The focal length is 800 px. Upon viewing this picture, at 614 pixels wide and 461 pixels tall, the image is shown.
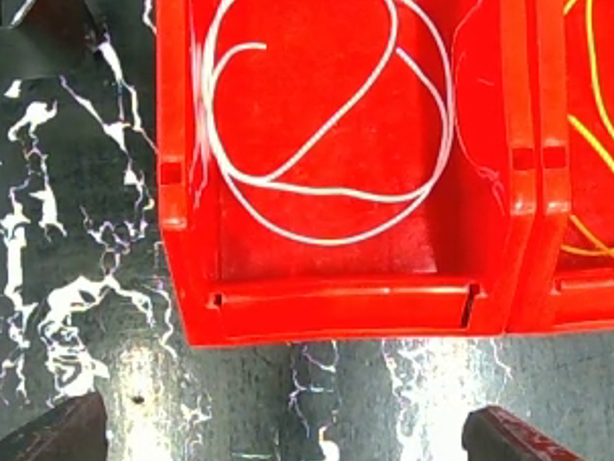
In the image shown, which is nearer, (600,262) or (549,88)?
(549,88)

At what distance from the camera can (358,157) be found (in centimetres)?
33.1

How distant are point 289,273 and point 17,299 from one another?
0.374ft

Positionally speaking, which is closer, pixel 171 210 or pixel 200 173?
pixel 171 210

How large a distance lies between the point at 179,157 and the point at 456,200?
0.119 m

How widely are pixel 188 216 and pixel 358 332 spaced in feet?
0.260

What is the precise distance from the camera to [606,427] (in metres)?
0.322

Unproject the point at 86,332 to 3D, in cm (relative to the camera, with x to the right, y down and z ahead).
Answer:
(-9.2, 4.2, 32.6)

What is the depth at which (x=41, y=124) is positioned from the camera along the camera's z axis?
0.337 meters

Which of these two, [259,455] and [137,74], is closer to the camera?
[259,455]

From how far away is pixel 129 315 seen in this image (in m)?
0.327

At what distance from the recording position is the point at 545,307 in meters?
0.286

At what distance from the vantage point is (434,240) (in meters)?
0.325

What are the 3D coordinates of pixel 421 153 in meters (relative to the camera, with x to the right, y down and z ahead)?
(0.047, -0.031, 0.331)

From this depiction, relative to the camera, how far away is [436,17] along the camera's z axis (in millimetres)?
337

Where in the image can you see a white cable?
(320, 92)

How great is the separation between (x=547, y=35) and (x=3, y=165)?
0.220m

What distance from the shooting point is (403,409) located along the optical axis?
32.2 centimetres
